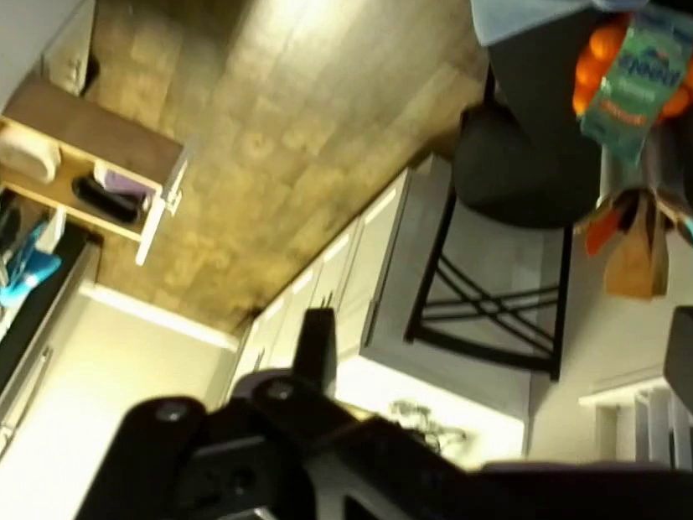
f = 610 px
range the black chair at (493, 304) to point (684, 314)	6.7 ft
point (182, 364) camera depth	15.2 ft
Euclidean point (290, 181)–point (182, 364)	7.8 ft
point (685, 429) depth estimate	5.5 ft
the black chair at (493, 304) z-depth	7.0 ft
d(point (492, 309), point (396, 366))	1.3 ft
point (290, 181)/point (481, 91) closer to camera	Point (481, 91)
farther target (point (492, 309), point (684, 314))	Point (492, 309)
